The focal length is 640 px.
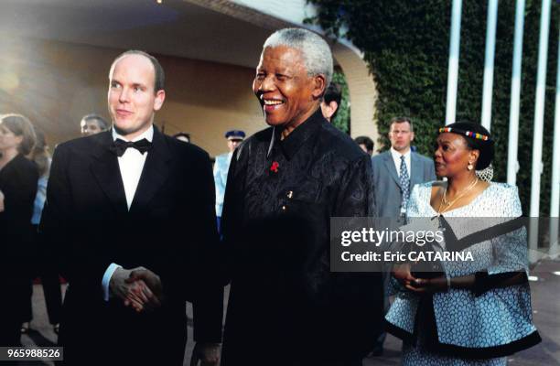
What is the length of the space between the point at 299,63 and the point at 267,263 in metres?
0.68

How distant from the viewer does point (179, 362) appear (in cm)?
263

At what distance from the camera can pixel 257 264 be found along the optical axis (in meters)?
2.15

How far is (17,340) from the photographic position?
14.6 feet

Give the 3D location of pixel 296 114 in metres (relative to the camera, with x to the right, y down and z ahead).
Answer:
(0.06, -0.23, 2.19)

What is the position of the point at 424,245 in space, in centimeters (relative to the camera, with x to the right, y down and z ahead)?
(70, 31, 311)

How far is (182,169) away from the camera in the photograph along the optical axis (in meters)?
2.63

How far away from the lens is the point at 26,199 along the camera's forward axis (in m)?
4.89

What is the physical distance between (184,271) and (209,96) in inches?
518

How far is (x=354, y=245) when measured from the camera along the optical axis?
2.01 meters

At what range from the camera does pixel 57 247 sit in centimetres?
246

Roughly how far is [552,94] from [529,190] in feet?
7.25

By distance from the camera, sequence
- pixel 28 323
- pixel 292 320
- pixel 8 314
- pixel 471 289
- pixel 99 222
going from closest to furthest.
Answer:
pixel 292 320 < pixel 99 222 < pixel 471 289 < pixel 8 314 < pixel 28 323

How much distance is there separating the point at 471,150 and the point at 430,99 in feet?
27.9

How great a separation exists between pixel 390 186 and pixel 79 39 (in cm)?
883

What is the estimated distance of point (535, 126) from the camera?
1232 cm

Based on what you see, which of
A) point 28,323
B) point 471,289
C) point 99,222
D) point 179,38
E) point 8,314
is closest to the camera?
point 99,222

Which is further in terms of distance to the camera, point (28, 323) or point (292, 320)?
point (28, 323)

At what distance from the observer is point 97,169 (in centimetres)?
251

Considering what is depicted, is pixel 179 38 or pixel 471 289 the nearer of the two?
pixel 471 289

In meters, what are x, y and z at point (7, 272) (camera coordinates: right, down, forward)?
(-1.95, 0.64, 4.55)

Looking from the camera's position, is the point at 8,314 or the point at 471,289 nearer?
the point at 471,289

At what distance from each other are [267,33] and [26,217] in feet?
24.9
